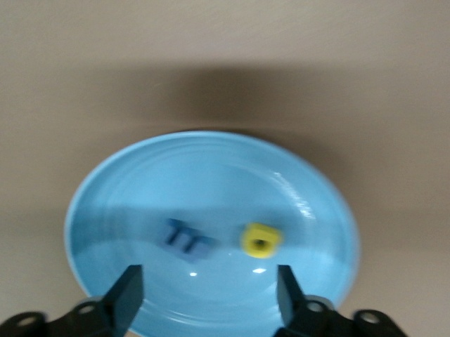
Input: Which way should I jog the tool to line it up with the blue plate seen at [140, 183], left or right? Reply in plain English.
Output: With the gripper as reference, the blue plate seen at [140, 183] sits to the left.
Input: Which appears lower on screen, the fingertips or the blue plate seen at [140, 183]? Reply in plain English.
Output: The fingertips are lower in the photo.
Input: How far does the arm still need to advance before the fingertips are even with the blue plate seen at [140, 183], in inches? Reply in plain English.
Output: Depth-wise, along the approach, the blue plate seen at [140, 183] lies in front of the fingers by 1.0 in.
